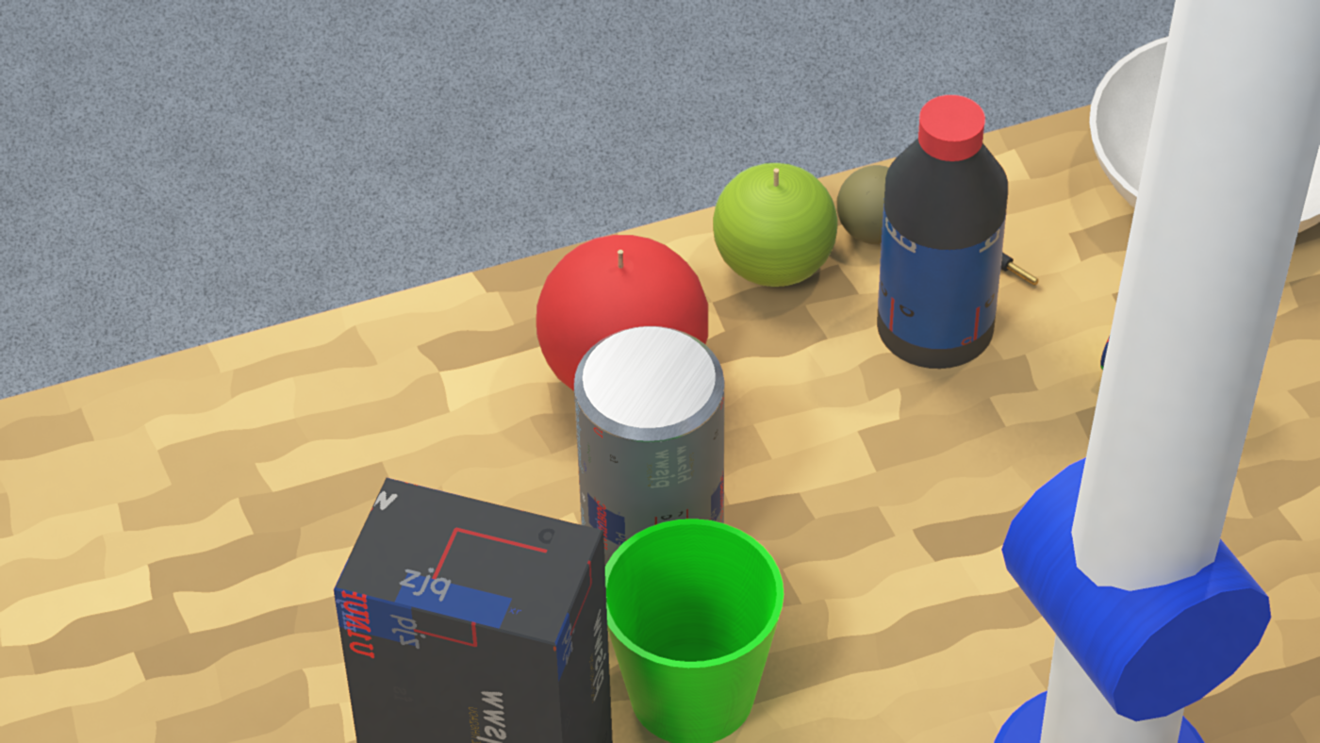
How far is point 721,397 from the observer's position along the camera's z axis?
1381 millimetres

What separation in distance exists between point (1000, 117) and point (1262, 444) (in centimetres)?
150.5

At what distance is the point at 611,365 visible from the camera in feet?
4.555

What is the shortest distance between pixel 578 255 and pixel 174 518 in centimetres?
22.8

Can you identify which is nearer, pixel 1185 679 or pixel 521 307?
pixel 1185 679

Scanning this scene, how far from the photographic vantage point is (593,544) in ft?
4.173

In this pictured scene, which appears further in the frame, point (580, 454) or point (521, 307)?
point (521, 307)

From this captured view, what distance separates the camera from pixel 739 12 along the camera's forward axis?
3088 millimetres

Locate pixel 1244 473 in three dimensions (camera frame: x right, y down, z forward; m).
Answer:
(0.277, 0.049, 1.500)

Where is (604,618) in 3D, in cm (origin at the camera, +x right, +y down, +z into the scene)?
(-2.3, 10.3, 131.9)

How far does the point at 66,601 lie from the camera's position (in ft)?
4.791

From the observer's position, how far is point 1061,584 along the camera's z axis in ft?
4.036

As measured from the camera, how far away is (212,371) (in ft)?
5.084

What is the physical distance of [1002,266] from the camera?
1.581 meters

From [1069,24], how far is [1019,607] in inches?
66.78

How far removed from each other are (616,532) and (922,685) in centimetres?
15.5

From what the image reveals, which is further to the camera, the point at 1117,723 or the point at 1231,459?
the point at 1117,723

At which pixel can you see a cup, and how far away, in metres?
[692, 618], 1.425 metres
